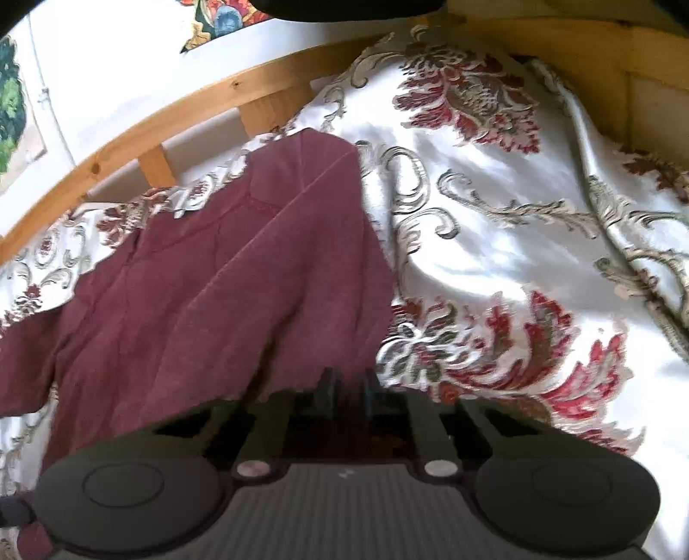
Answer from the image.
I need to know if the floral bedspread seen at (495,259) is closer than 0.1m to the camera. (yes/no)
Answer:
No
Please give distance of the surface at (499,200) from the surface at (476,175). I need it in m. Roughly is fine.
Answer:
0.03
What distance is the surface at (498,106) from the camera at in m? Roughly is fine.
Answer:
0.24
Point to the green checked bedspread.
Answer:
Not found
